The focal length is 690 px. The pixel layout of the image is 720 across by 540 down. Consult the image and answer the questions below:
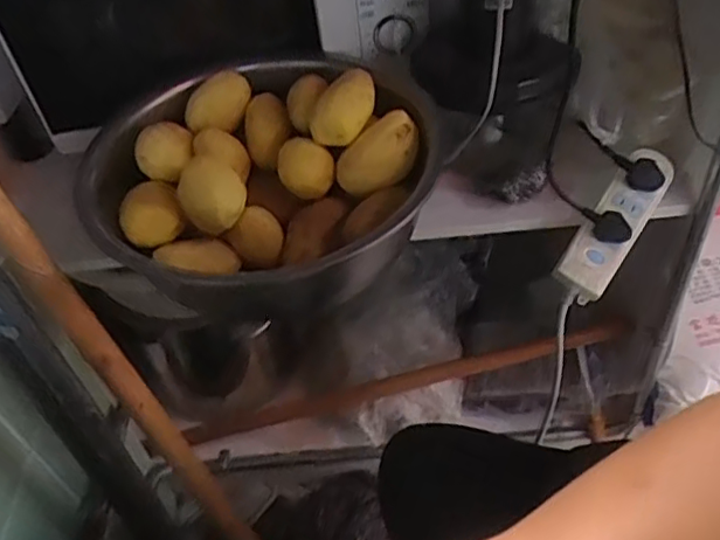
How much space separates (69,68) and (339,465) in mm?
745

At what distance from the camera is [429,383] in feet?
3.580

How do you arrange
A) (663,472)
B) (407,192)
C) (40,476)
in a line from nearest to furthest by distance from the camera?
(663,472) → (407,192) → (40,476)

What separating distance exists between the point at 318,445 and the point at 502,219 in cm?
56.3

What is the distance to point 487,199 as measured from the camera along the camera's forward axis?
0.796 m

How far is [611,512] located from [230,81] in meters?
0.677

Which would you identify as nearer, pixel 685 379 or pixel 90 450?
pixel 90 450

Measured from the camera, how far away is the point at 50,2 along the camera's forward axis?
973 millimetres

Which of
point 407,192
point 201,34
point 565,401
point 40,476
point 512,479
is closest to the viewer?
point 512,479

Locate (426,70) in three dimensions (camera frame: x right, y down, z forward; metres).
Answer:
(0.082, -0.248, 0.858)

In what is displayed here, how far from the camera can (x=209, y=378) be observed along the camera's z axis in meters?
1.152

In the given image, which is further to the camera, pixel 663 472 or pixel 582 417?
pixel 582 417

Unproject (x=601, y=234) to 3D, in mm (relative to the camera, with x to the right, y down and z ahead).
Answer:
(261, -38, 736)

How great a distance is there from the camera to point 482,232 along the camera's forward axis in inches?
31.50

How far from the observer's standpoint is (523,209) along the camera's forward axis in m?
0.784

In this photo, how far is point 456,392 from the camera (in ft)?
3.604

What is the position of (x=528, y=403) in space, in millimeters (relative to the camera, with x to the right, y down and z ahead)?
(273, 216, 1107)

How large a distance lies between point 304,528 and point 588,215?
68.8 cm

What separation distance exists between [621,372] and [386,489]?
596 millimetres

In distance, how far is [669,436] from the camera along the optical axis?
298 mm

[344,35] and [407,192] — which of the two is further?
[344,35]

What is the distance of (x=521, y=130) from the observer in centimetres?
80.4

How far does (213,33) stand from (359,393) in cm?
59.8
